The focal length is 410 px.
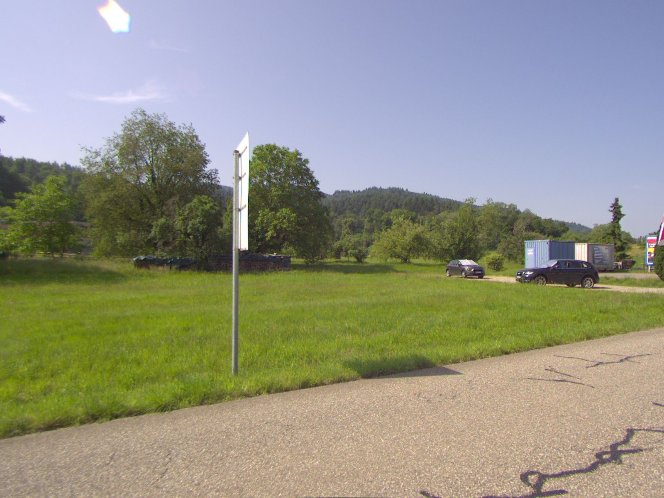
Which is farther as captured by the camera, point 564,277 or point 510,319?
point 564,277

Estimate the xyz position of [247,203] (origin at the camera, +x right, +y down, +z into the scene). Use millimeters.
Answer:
(-8875, -4538, 43270)

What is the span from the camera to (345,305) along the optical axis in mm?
12790

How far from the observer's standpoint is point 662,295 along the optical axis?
1529cm

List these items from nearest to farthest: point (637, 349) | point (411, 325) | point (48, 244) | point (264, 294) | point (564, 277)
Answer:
point (637, 349), point (411, 325), point (264, 294), point (564, 277), point (48, 244)

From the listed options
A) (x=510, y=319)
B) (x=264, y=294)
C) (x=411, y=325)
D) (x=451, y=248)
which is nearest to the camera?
(x=411, y=325)

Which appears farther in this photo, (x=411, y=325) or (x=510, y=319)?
(x=510, y=319)

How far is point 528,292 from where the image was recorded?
16.9 m

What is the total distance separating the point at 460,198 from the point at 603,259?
22426mm

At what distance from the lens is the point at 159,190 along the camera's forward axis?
1719 inches

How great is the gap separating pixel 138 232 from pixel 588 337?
38019mm

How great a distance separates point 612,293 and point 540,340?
11.1 m

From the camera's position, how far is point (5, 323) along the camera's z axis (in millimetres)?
9696

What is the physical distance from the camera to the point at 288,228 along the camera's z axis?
42266 millimetres

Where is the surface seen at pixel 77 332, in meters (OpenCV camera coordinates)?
(-5.16, 1.62, 8.48)

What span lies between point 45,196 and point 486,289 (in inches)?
1468

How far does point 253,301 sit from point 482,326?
7231 mm

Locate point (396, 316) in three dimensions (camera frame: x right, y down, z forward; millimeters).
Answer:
(1787, 1784, 11145)

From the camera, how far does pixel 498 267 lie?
39.4 meters

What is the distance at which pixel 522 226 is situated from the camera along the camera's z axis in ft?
184

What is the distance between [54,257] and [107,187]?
942cm

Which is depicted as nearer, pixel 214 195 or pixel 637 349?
pixel 637 349

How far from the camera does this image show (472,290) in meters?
17.8
